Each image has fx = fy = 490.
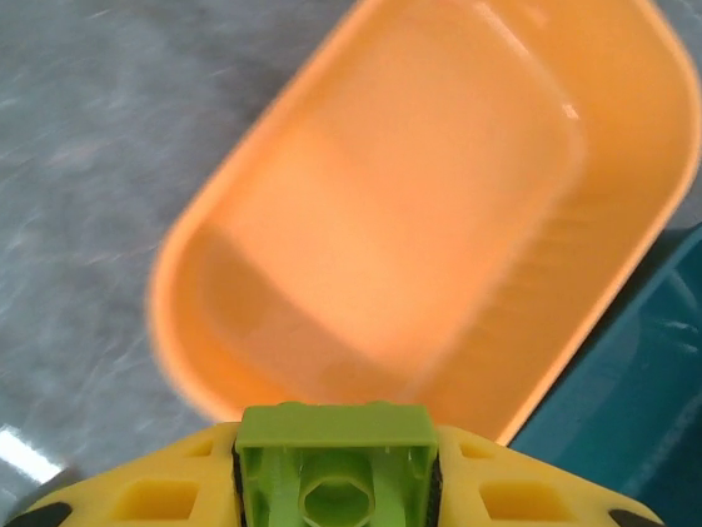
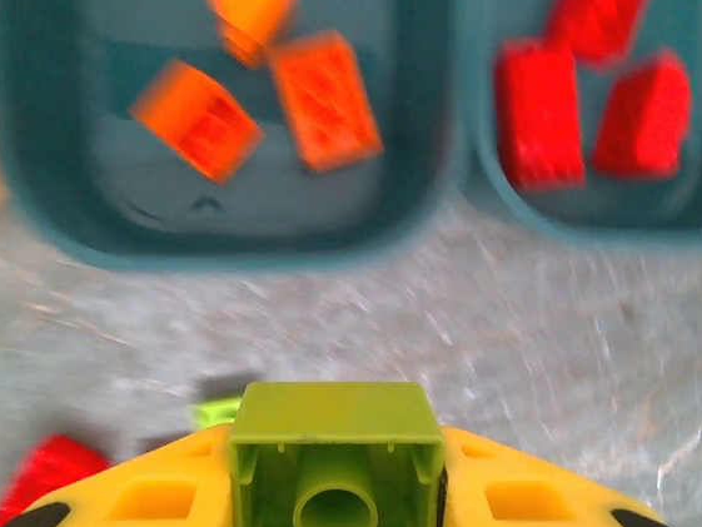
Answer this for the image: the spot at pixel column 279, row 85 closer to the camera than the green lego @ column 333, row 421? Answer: no
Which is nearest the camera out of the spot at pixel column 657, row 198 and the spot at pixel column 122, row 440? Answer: the spot at pixel column 122, row 440
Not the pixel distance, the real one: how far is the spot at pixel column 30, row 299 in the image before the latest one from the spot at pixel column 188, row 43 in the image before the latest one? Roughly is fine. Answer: 14 cm
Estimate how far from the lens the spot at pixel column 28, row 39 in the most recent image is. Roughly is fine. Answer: 17 cm
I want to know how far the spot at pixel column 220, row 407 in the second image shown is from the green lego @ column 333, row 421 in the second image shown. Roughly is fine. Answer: 17 cm
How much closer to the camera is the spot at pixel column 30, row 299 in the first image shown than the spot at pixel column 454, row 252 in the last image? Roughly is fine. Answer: 4 cm
